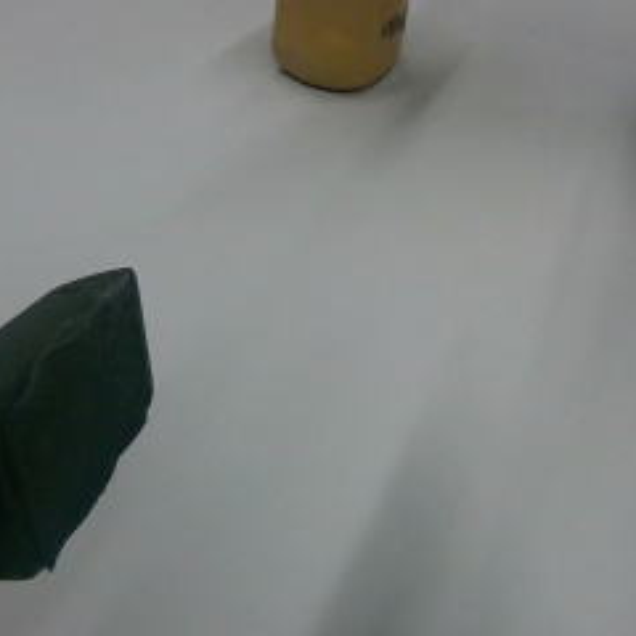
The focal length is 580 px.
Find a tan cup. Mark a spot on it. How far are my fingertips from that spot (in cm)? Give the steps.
Where the fingertips would meet: at (415, 351), depth ≈ 11.2 cm
Tan cup: at (337, 35), depth ≈ 29.7 cm
Forward = object depth - fingertip depth = 29.7 - 11.2 = 18.5 cm
Right of the fingertips ≈ -2.2 cm
Down from the fingertips ≈ -15.3 cm
Total distance = √(forward² + right² + down²) = √(18.5² + (-2.2)² + (-15.3)²) = 24.1 cm
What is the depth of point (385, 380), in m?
0.20
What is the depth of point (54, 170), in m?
0.26
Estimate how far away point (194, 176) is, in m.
0.26
